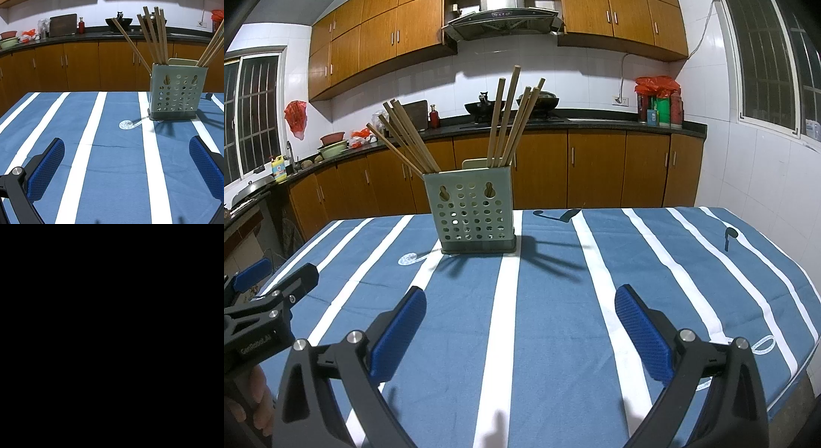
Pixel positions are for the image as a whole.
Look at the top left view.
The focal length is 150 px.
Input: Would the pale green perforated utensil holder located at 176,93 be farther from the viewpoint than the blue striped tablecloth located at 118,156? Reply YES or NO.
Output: YES
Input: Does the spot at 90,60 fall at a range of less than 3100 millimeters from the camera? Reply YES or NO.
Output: YES
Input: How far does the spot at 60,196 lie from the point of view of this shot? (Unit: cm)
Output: 20.1
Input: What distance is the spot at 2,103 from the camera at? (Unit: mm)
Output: 1432
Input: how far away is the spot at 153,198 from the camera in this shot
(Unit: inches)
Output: 7.6
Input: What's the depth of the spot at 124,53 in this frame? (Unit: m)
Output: 1.403
